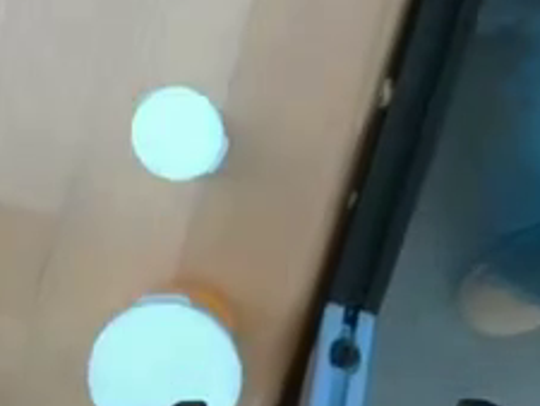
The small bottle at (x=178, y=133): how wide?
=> 2.7 cm
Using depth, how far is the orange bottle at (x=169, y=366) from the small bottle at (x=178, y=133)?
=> 6.7 cm
